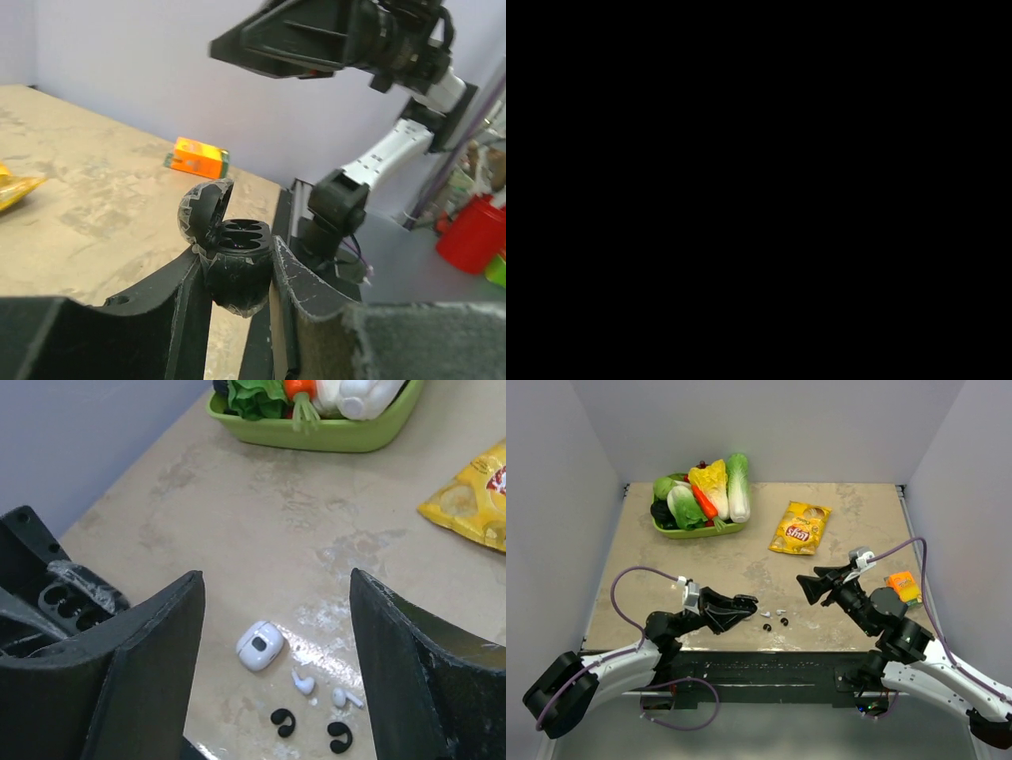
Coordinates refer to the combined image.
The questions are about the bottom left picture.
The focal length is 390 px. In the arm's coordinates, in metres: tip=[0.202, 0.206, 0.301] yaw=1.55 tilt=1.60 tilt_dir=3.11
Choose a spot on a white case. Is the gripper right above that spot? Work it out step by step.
White case: pixel (260, 645)
Going straight down, the gripper lands at: (386, 749)
Offset right in the image ≈ -0.117 m
Offset up in the image ≈ 0.106 m
Image right, in the arm's axes = (cos(yaw), sin(yaw)) = (cos(1.55), sin(1.55)) = (0.021, 1.000)
Image up, in the arm's axes = (-sin(yaw), cos(yaw)) = (-1.000, 0.021)
Move = offset right × image right + offset up × image up = -0.117 × (0.021, 1.000) + 0.106 × (-1.000, 0.021) = (-0.108, -0.115) m
New position = tip + move = (0.202, 0.206) + (-0.108, -0.115) = (0.094, 0.091) m
Length of the move = √((-0.108)² + (-0.115)²) = 0.158 m
Lined up (within 0.02 m)? 0.158 ≥ 0.02, so no
